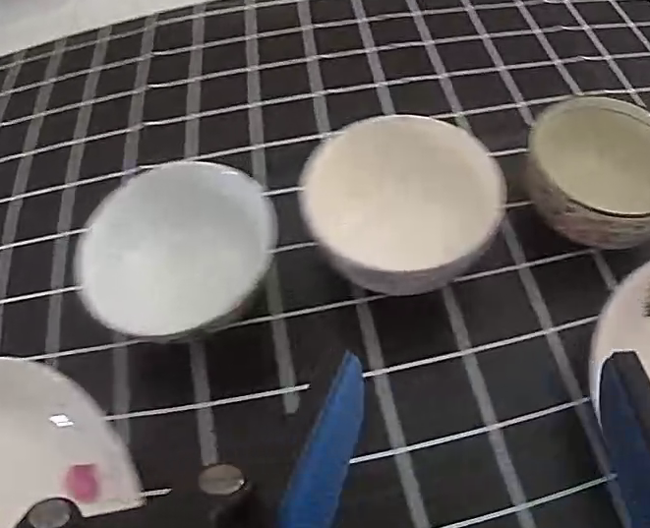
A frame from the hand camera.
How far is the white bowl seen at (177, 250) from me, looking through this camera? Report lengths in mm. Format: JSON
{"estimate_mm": 357}
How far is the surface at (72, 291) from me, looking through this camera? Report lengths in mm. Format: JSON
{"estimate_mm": 376}
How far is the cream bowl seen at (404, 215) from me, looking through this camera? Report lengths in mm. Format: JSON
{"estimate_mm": 364}
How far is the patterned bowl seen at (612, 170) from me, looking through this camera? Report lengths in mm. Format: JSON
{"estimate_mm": 329}
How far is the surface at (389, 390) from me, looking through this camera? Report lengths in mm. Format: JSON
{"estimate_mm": 319}
